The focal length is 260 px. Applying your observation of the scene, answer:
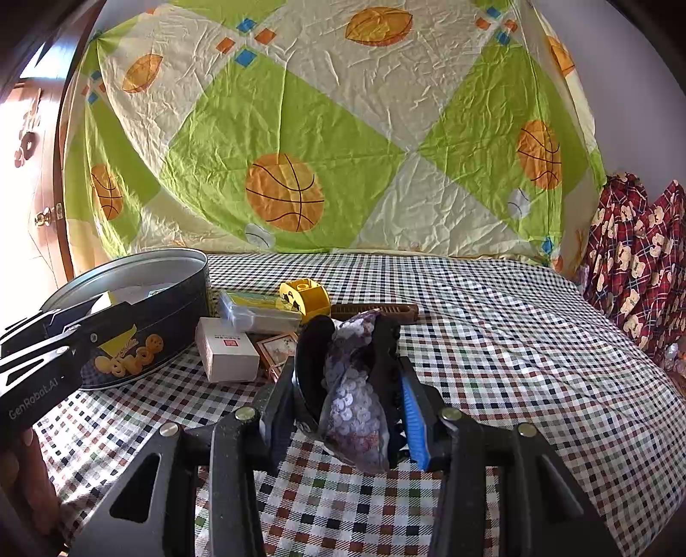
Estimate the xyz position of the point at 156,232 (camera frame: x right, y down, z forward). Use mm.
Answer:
(-463, -153, 509)

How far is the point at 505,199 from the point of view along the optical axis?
0.45 meters

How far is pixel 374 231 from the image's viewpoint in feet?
1.66

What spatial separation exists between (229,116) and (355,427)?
555mm

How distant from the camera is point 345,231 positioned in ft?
1.66

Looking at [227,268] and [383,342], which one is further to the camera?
[227,268]

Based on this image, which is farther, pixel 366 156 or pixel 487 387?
pixel 366 156

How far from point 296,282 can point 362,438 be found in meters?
0.23

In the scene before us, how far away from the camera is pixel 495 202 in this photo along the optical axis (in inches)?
18.02

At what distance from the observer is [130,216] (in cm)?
47.9

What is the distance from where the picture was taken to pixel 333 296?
0.36 meters

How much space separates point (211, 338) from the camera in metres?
0.20

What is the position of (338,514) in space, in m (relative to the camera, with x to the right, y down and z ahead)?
(-0.004, 0.118, 0.105)

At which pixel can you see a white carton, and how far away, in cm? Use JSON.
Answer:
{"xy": [227, 349], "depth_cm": 18.7}

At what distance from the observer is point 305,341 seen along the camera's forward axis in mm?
101

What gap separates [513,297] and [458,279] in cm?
10.0

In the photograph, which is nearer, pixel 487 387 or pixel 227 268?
pixel 487 387

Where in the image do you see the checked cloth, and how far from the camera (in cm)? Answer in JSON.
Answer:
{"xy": [514, 343], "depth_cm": 24.5}

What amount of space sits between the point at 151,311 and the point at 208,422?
11.3cm
